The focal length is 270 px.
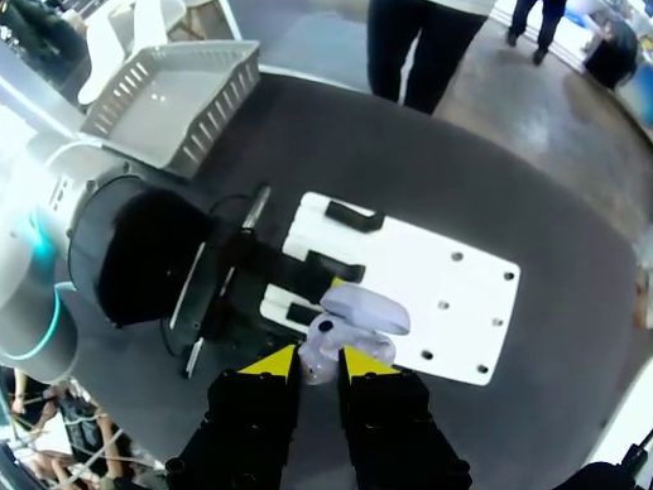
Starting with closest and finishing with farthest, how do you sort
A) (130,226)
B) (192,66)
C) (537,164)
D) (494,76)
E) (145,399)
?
1. (130,226)
2. (145,399)
3. (192,66)
4. (537,164)
5. (494,76)

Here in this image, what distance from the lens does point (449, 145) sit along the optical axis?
0.328 meters

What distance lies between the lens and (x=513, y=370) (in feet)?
0.842

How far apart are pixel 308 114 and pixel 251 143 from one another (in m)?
0.091

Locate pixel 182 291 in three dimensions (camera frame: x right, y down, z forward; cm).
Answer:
(-8.1, 2.5, 13.4)

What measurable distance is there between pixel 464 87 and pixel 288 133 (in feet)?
4.510

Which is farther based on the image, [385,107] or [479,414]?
[385,107]

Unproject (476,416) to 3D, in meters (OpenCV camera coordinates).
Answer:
(0.191, 0.217, 0.249)

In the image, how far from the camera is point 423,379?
268 mm

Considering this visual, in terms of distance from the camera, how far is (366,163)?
0.329 meters

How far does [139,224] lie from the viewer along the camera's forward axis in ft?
0.284

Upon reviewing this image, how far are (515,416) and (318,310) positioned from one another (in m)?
0.316

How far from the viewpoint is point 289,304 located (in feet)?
0.967

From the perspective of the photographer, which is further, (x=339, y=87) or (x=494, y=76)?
(x=494, y=76)

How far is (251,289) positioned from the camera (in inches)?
12.02

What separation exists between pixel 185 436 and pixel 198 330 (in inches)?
11.45

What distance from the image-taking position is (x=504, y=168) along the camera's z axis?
1.037 ft

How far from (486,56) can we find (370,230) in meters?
1.881

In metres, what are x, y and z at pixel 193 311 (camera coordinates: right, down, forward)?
(-0.074, 0.036, 0.133)

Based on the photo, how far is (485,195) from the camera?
0.309 m

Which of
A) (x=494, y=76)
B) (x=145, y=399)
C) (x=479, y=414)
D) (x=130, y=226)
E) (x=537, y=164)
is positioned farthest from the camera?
(x=494, y=76)

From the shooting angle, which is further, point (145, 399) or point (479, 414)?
point (145, 399)

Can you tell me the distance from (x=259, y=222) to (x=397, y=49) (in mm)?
748
